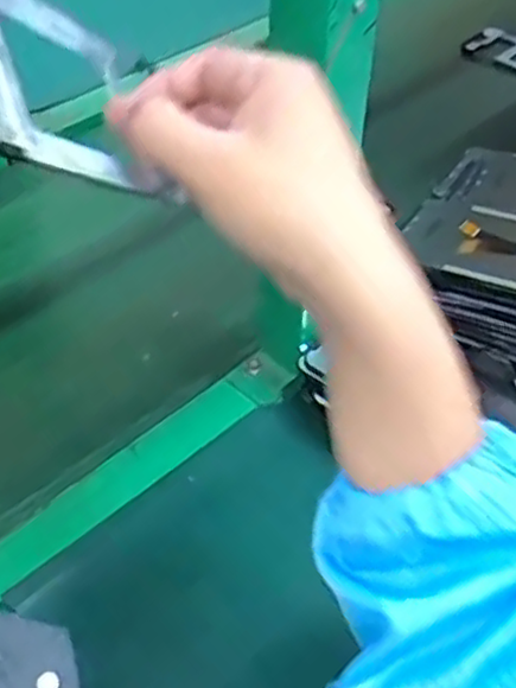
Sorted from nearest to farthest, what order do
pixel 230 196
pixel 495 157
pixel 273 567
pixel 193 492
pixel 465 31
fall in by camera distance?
pixel 230 196
pixel 273 567
pixel 193 492
pixel 495 157
pixel 465 31

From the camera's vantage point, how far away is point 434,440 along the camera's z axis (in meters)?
0.32

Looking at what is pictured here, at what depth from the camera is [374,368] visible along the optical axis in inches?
12.40

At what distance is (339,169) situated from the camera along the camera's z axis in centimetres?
30.7

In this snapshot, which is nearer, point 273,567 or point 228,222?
point 228,222

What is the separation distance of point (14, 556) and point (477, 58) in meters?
0.78

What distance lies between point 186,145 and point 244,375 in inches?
11.24

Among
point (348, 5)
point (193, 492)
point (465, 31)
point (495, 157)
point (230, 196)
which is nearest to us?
point (230, 196)

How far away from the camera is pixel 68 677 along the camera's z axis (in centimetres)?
24.1

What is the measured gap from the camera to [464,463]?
319 mm

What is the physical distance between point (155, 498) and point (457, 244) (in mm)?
251

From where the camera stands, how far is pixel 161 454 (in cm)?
52.9

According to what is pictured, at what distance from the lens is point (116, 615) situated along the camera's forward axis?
0.45 m

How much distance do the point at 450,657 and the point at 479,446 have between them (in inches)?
3.14

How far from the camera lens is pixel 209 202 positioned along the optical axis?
311mm

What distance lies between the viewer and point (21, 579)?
18.28 inches

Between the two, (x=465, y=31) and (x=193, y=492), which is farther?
(x=465, y=31)

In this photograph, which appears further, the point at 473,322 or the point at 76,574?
the point at 473,322

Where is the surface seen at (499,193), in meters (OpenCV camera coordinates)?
(0.166, -0.103, 0.568)

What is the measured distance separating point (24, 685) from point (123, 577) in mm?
223

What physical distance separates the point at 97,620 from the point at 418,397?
235mm

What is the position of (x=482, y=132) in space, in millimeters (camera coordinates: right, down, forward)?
(277, -262, 1019)

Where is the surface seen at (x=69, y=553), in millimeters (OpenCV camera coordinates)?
(-109, 121, 472)
